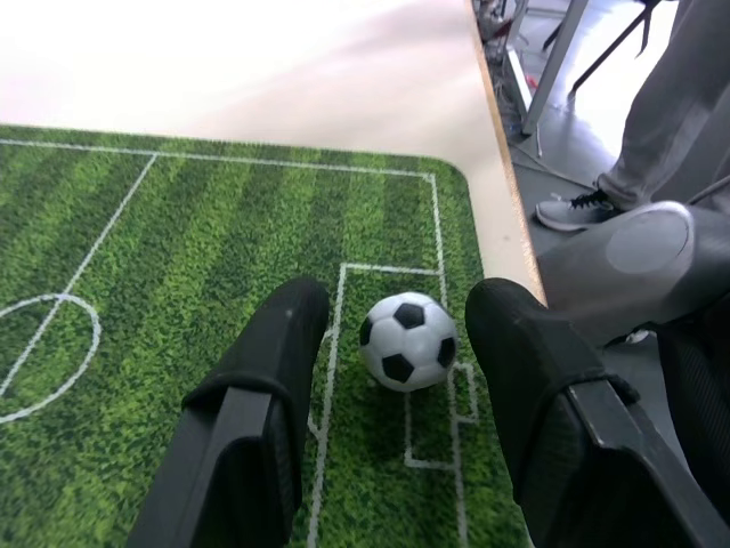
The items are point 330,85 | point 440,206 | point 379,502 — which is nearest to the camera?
point 379,502

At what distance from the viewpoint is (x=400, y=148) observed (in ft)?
0.61

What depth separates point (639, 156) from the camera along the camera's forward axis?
921 millimetres

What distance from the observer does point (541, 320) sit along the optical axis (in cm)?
8.4

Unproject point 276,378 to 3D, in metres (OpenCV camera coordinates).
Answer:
(-0.013, 0.016, 0.068)

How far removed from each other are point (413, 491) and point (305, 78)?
20.0cm

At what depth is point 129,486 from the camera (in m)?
0.10

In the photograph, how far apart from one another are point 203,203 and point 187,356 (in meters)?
0.06

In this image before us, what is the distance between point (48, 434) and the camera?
0.336 feet

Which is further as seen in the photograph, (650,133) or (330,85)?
(650,133)

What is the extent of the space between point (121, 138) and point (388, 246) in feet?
0.41

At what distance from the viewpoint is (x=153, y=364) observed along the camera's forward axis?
0.376ft

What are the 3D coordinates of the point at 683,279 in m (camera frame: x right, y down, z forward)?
(0.199, 0.002, 0.277)

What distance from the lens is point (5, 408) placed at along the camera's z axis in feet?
0.35

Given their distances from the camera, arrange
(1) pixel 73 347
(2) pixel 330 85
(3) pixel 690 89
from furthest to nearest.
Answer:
(3) pixel 690 89, (2) pixel 330 85, (1) pixel 73 347

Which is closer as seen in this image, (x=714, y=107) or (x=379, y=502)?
(x=379, y=502)

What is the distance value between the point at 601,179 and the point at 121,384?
1.13 metres

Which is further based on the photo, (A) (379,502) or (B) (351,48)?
(B) (351,48)

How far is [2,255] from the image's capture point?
0.460ft

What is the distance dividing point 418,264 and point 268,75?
14.6cm

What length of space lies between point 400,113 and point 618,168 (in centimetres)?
96.6

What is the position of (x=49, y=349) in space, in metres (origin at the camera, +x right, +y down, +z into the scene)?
(-0.083, 0.020, 0.117)

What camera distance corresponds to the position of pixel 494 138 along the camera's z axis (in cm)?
19.3
